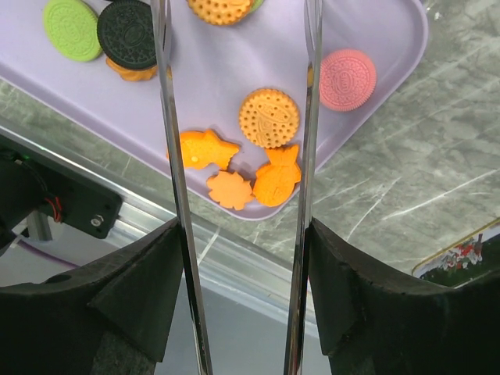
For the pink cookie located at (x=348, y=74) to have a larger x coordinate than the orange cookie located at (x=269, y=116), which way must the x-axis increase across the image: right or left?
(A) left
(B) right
B
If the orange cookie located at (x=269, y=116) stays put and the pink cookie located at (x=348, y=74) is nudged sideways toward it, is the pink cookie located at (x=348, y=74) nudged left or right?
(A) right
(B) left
B
